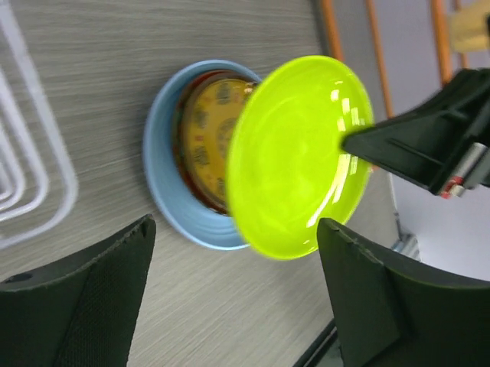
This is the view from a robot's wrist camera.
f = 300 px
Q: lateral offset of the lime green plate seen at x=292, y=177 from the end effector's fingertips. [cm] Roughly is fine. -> right 4
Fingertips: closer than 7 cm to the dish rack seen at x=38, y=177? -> No
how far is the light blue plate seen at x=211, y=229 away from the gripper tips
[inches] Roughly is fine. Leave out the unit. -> 6
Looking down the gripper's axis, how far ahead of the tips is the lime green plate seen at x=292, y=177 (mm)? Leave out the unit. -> 74
